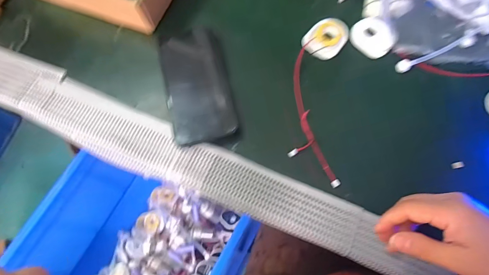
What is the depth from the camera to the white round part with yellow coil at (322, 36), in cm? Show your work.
Opposite edges: (342, 21), (312, 56)
Real span across the view ≈ 6.3 cm
Span in the image = √((342 − 312)² + (56 − 21)²) = 46 px
Focal length ≈ 300 px
Depth = focal length × real span ÷ span in the image = 300 × 6.3 ÷ 46 = 41.1 cm
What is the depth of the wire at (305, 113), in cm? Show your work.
Opposite edges: (301, 48), (334, 188)
Real span across the view ≈ 18.4 cm
Span in the image = √((334 − 301)² + (188 − 48)²) = 144 px
Depth = focal length × real span ÷ span in the image = 300 × 18.4 ÷ 144 = 38.3 cm
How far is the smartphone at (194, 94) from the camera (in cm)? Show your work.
Opposite edges: (192, 29), (217, 143)
Real span across the view ≈ 15.0 cm
Span in the image = √((217 − 192)² + (143 − 29)²) = 117 px
Depth = focal length × real span ÷ span in the image = 300 × 15.0 ÷ 117 = 38.5 cm
